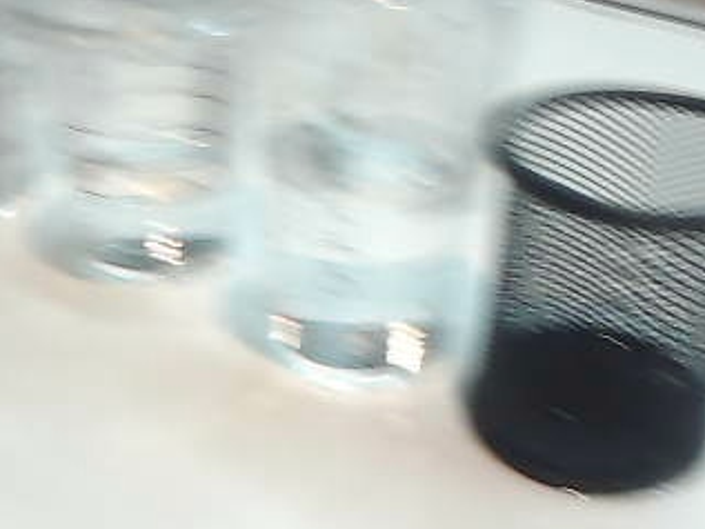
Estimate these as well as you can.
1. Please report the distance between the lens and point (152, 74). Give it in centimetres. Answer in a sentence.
In camera coordinates, point (152, 74) has a depth of 33.8 centimetres.
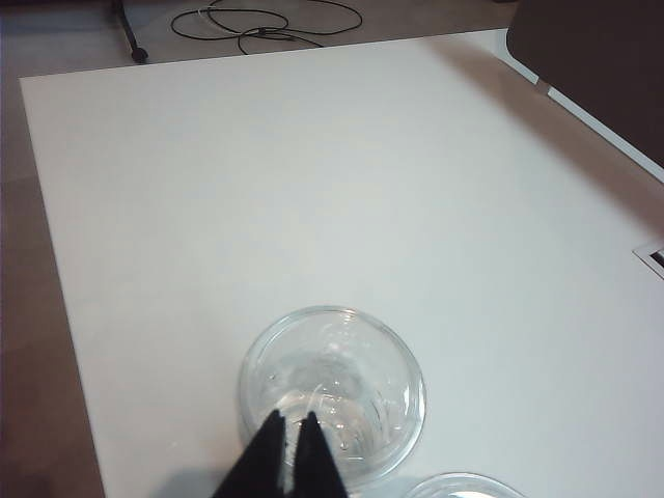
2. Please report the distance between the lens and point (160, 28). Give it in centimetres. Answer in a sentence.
In camera coordinates, point (160, 28) has a depth of 216.2 centimetres.
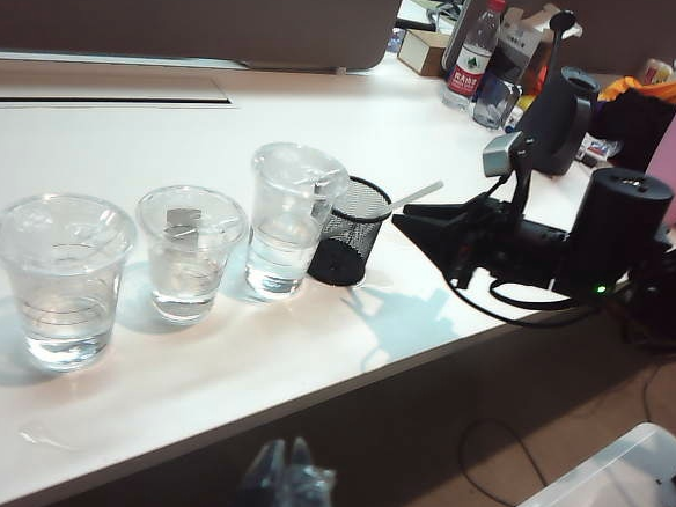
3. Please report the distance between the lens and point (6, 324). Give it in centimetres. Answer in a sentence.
In camera coordinates, point (6, 324) has a depth of 45.8 centimetres.
